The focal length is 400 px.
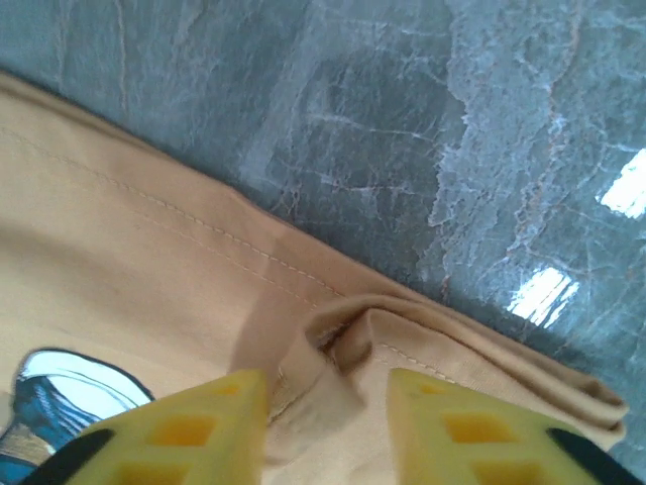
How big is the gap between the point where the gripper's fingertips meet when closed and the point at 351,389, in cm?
1.9

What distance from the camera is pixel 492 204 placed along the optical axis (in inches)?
3.83

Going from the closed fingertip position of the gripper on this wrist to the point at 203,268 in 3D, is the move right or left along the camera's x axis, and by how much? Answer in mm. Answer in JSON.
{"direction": "left", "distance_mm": 35}

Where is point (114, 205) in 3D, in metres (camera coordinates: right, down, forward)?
(-0.058, -0.009, 0.106)

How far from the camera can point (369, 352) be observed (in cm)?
10.6

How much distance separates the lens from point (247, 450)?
0.077 meters

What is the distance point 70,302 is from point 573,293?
142mm

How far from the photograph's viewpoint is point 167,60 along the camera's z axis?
95 mm

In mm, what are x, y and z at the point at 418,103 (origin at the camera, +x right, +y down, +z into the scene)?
(21, -32, 92)

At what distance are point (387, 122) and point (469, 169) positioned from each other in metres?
0.023

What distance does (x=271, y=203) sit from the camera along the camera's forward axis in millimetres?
104

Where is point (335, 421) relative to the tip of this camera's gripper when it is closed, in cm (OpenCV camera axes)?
(0.2, 1.8, 2.0)

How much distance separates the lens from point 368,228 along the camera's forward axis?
103 millimetres

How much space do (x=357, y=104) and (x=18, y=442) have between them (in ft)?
0.569

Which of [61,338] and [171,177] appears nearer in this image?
[171,177]

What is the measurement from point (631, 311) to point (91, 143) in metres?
0.148

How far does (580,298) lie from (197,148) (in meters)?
0.107

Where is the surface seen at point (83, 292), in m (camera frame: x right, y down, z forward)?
(-0.071, 0.016, 0.115)

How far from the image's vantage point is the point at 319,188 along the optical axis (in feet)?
0.332

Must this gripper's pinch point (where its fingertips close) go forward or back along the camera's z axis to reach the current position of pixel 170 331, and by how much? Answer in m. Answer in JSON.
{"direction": "forward", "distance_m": 0.023}

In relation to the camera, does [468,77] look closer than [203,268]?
Yes

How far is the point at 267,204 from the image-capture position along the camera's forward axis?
0.342ft

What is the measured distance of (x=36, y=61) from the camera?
0.326ft

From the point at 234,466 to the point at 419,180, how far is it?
73mm

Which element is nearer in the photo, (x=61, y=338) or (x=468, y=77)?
(x=468, y=77)
